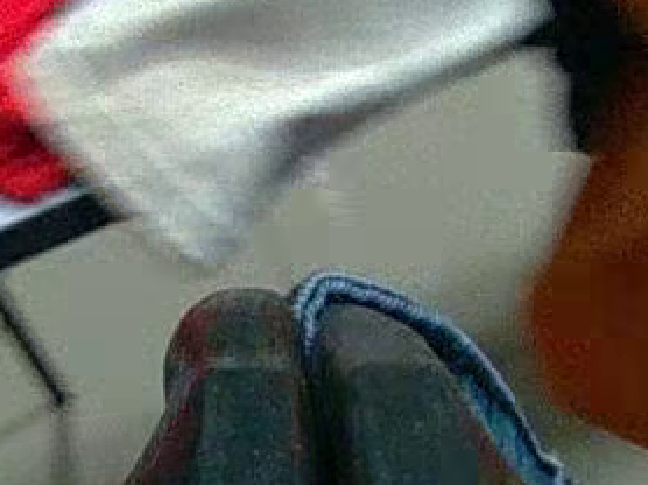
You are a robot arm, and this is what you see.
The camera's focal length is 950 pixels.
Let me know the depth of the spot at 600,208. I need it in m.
Close to 0.355 meters.
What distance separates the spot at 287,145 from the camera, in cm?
It's roughly 27.4 centimeters from the lens.
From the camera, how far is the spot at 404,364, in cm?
The camera is 7.6 centimeters from the spot at 404,364.
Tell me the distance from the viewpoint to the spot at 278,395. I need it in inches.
Somewhere near 2.8 inches.
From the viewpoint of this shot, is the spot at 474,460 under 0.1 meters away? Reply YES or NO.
YES.
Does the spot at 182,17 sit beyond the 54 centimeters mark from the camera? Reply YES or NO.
NO.
